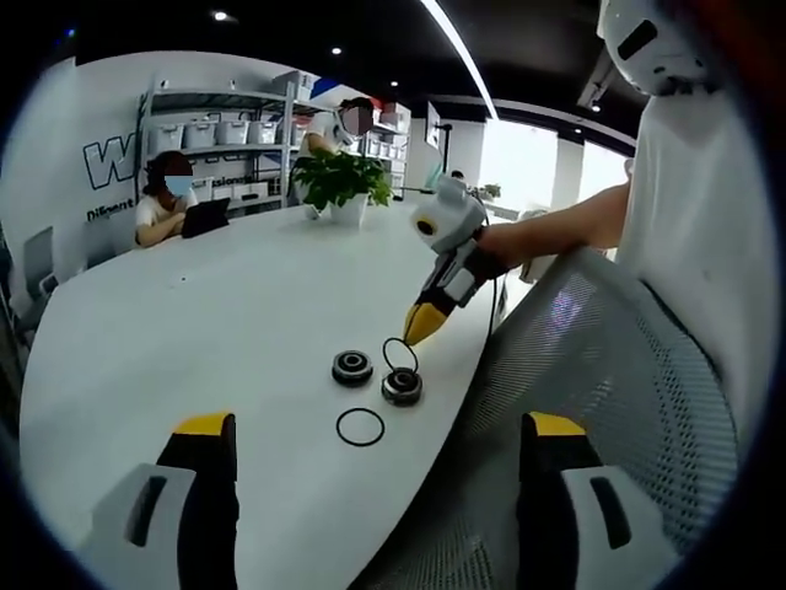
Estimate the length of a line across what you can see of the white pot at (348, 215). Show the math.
Physical size: about 13.2 cm
Edges: (330, 210), (365, 210)
Apparent size = 365 - 330 = 35 px
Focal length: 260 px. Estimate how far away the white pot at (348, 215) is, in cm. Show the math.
Depth = focal length * physical size / apparent size = 260 * 13.2 / 35 = 98.1 cm
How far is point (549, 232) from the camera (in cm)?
28.0
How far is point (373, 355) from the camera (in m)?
0.32
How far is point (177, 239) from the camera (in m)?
0.75
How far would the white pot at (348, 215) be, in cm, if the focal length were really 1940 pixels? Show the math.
Depth = focal length * physical size / apparent size = 1940 * 13.2 / 35 = 731.7 cm
